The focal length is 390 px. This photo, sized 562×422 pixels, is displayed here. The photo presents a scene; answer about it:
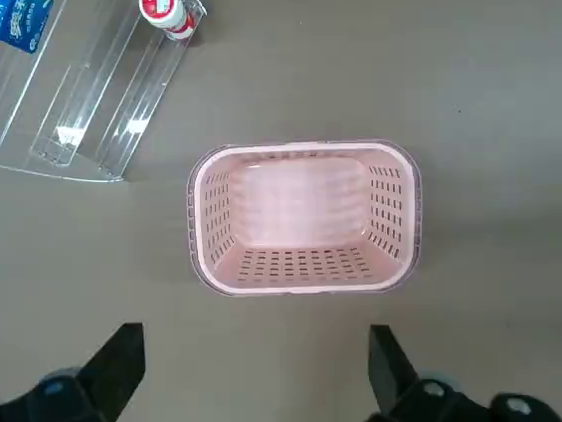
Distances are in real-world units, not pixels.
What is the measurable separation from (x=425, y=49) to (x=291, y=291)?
0.450 metres

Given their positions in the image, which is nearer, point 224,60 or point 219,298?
point 224,60

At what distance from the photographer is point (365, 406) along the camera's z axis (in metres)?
0.728

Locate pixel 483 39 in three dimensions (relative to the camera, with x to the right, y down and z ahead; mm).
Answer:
(334, -283, 628)

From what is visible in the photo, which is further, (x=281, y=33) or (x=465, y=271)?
(x=465, y=271)

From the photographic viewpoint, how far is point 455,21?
62.4 centimetres

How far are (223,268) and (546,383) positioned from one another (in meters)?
0.648

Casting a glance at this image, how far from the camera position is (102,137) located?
649 millimetres

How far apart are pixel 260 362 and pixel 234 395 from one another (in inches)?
3.27

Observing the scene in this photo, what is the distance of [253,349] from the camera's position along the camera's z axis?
0.712m

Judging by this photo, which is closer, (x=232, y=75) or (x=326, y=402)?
(x=232, y=75)

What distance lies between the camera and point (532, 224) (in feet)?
2.215

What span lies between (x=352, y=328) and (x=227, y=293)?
0.298 m

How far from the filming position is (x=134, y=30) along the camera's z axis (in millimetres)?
622

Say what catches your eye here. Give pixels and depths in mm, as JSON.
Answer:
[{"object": "empty pink basket", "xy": [303, 217], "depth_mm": 669}]

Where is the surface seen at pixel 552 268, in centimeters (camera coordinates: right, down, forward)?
(48.5, 10.2, 68.7)

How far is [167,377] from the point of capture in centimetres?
72.1

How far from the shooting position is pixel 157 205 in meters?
0.672
